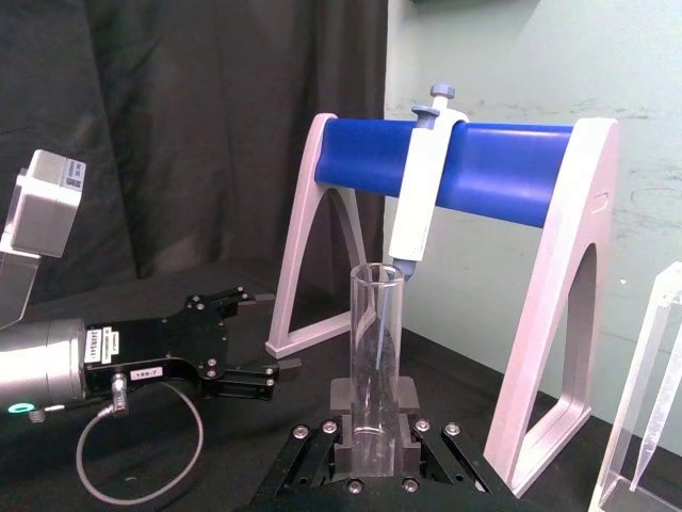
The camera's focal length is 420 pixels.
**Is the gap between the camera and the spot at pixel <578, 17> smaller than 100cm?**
Yes.

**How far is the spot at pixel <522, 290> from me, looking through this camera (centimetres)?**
The spot at pixel <522, 290> lies at roughly 74.7cm from the camera.

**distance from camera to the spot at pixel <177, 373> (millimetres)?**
The spot at pixel <177, 373> has a depth from the camera of 312mm.

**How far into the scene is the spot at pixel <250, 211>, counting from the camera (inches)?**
The depth of the spot at pixel <250, 211> is 31.5in.

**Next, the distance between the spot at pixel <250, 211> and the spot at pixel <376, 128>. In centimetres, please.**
The 3D distance between the spot at pixel <250, 211> and the spot at pixel <376, 128> comes to 45.6cm.

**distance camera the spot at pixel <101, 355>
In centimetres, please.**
The distance from the camera to the spot at pixel <101, 355> is 28.8cm.

